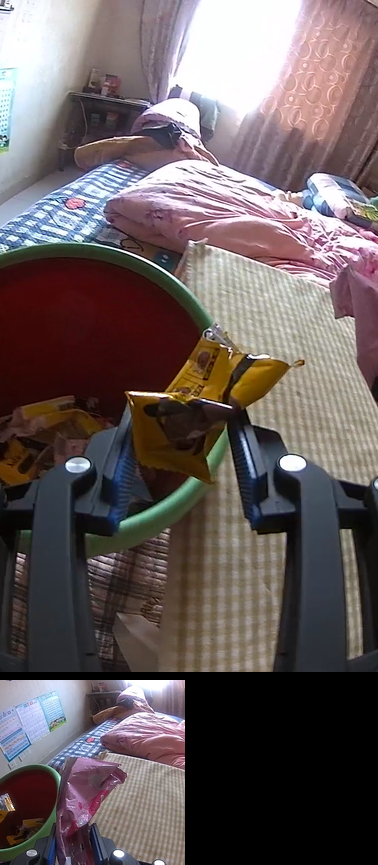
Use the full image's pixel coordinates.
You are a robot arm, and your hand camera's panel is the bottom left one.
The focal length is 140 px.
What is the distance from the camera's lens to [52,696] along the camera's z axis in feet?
5.891

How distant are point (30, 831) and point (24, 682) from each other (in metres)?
1.801

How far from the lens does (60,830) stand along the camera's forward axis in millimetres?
91

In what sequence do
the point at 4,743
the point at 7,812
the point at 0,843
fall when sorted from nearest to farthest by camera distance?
1. the point at 7,812
2. the point at 0,843
3. the point at 4,743

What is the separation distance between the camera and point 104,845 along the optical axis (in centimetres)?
8.3

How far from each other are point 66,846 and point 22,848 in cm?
12.9

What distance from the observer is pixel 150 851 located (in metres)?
0.186

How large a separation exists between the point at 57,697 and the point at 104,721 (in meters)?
0.900

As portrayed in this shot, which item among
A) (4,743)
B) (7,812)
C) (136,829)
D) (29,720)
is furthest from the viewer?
(29,720)

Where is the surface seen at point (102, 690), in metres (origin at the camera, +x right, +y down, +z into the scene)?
(0.267, -1.774, 2.582)

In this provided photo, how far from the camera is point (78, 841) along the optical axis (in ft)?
0.307

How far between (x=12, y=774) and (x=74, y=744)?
0.937 metres

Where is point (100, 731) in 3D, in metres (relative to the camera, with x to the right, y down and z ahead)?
(0.087, -0.421, 1.372)

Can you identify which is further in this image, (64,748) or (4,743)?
(64,748)

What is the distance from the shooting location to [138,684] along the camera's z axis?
2.174 metres

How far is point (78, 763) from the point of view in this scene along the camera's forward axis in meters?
0.130

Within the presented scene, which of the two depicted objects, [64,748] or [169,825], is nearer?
[169,825]

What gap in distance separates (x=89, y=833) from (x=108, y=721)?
1656 millimetres

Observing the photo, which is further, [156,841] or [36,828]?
[36,828]

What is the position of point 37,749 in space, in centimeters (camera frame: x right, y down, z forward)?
(-74.9, -34.2, 179.0)

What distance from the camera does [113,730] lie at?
1.033 metres

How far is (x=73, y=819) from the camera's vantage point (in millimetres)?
98
